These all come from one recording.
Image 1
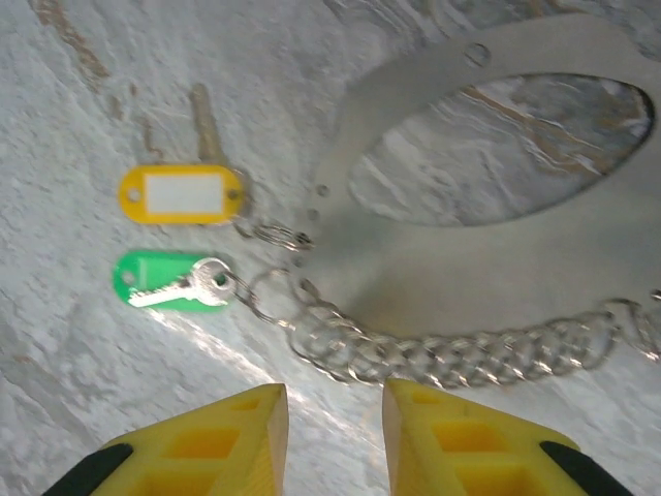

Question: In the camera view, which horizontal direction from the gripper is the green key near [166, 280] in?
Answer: Left

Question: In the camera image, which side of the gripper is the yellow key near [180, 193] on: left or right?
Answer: Left

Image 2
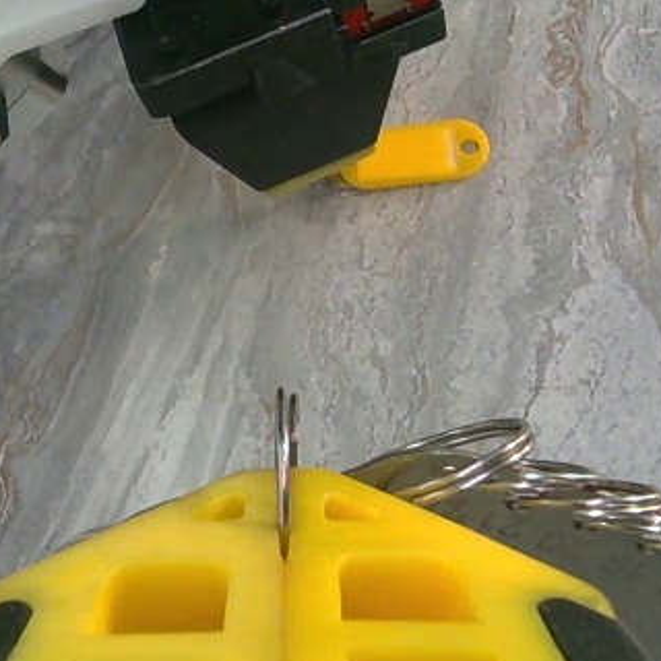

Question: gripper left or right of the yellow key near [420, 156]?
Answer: Left

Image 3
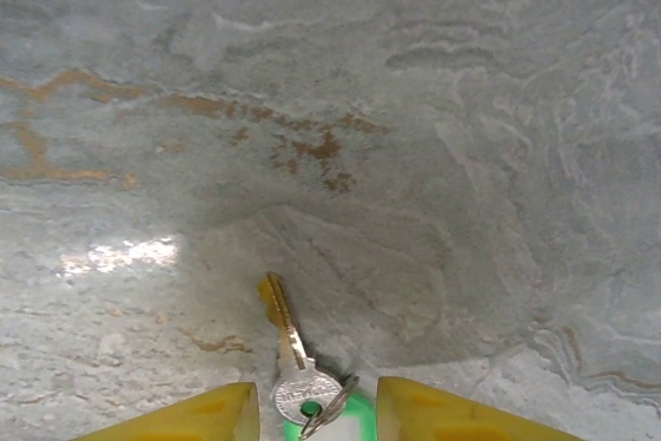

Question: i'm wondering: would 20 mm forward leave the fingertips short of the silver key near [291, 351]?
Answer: Nope

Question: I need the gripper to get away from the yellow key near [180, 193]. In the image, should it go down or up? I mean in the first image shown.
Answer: Down

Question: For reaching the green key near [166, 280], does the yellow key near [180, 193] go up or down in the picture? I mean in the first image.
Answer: Down

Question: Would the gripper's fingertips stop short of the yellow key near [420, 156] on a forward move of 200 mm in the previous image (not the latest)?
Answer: Nope

